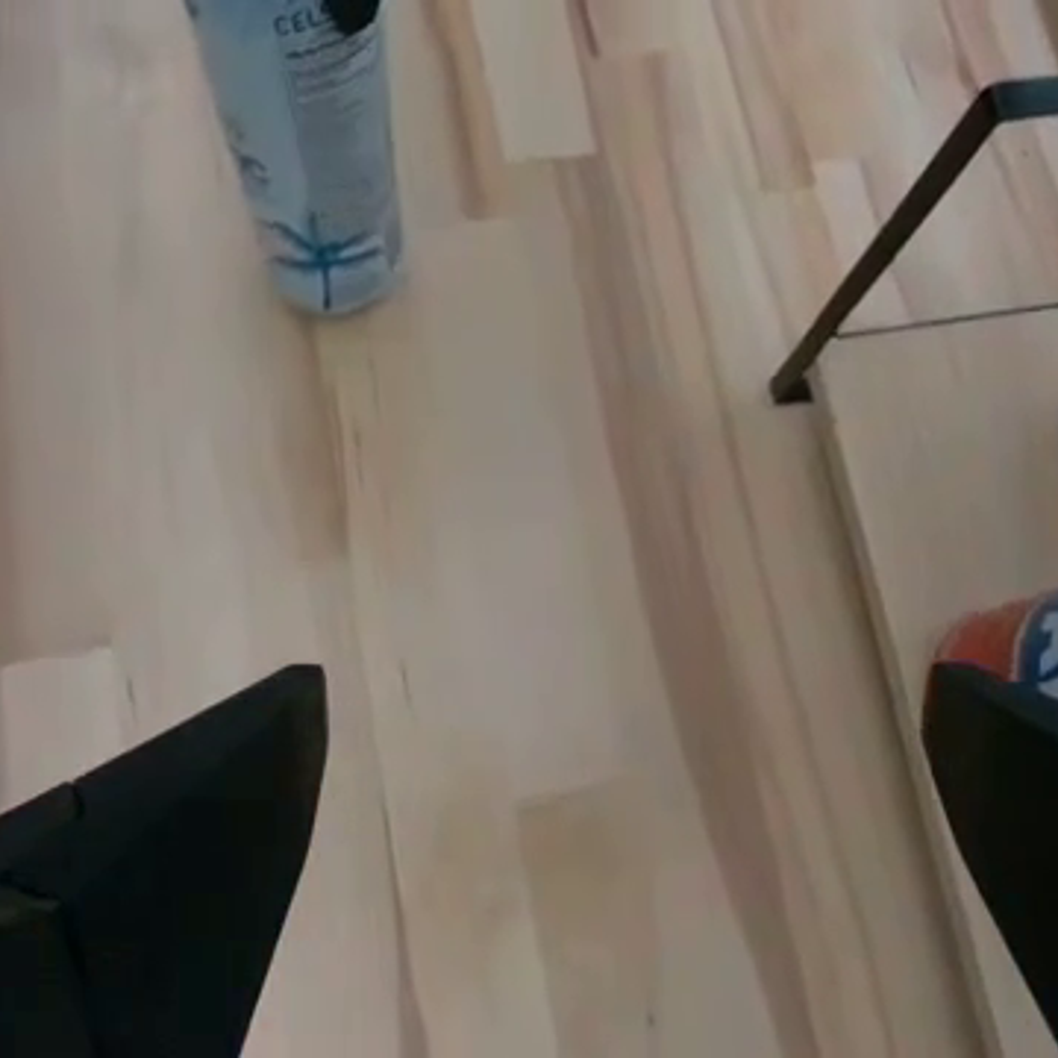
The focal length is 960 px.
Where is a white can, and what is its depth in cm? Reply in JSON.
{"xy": [292, 48], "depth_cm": 26.2}
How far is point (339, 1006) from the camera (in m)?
0.33
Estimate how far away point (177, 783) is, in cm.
7.4
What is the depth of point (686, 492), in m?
0.39
